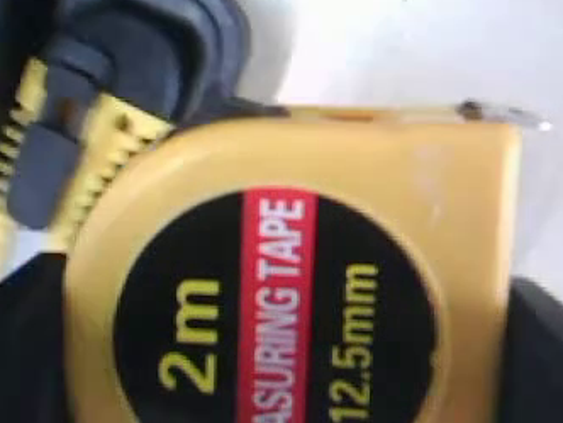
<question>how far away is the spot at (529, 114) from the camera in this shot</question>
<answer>~0.183m</answer>
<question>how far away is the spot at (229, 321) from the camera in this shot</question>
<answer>~0.102m</answer>
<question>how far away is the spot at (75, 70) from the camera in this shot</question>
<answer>~0.178m</answer>
